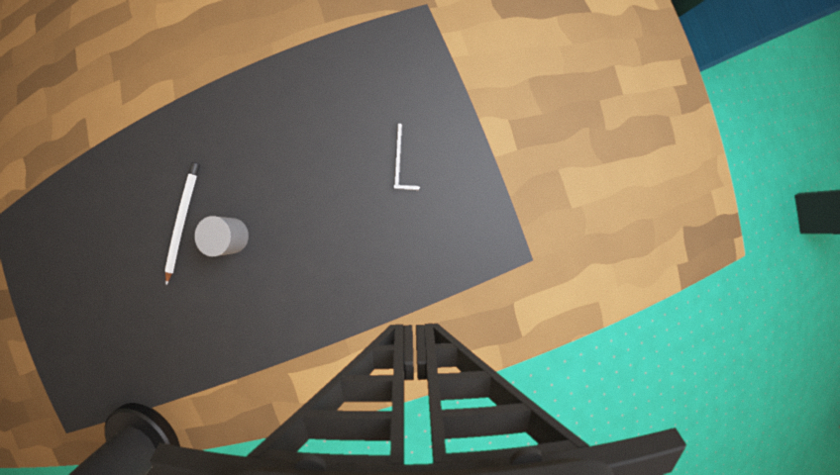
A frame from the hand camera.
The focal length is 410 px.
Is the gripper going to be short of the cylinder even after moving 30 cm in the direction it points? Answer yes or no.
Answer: No.
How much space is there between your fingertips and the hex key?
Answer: 26.8 cm.
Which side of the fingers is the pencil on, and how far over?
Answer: 21.1 cm to the left.
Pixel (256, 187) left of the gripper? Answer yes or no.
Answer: Yes.
